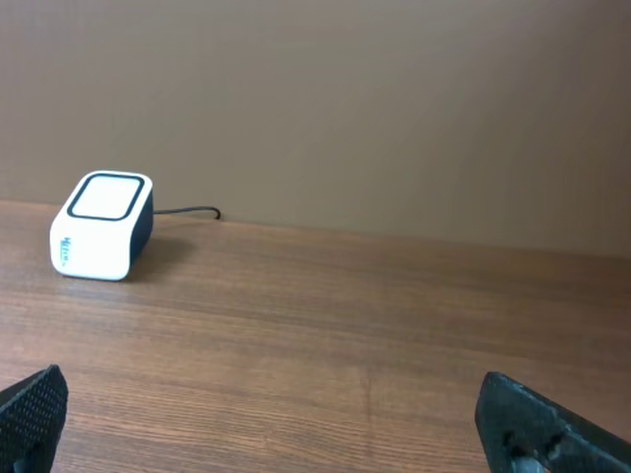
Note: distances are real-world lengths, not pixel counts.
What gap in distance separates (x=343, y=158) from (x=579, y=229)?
1.172 feet

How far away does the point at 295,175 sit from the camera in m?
0.610

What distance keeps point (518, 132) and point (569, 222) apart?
0.163 m

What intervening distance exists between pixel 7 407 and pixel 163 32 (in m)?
0.555

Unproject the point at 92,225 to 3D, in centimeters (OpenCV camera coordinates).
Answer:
(-24.0, -1.2, 43.6)

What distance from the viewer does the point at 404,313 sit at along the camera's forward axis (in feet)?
1.538

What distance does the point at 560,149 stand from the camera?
599 millimetres

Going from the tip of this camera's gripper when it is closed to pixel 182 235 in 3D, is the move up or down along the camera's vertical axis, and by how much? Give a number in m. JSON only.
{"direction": "up", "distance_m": 0.035}

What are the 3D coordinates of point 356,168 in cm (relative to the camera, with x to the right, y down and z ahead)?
(5.6, -9.5, 60.6)

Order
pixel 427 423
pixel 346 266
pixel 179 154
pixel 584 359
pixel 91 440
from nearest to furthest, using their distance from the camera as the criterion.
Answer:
pixel 91 440 < pixel 427 423 < pixel 584 359 < pixel 346 266 < pixel 179 154

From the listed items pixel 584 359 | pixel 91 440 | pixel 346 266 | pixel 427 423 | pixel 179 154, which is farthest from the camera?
pixel 179 154

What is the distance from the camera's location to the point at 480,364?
40.8cm

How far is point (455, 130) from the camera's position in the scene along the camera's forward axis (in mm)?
586

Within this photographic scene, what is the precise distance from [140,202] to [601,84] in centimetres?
58.2

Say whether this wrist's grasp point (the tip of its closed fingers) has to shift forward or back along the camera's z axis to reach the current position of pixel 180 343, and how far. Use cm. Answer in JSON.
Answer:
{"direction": "forward", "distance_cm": 28.2}

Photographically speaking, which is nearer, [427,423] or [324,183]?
[427,423]

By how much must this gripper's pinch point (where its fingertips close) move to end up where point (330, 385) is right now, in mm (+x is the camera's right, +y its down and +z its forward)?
(22, 89, 261)

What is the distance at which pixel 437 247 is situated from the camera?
0.632m

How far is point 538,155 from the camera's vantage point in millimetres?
603

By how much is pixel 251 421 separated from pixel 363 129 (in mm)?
405

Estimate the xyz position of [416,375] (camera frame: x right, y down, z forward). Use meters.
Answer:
(0.087, 0.121, 0.382)

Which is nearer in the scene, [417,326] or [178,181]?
[417,326]

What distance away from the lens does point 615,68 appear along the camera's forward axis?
0.556 metres

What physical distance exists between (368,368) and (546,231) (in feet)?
1.357

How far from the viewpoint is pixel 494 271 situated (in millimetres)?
583

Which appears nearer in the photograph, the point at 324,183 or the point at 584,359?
the point at 584,359

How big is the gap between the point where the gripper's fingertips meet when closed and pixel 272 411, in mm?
249
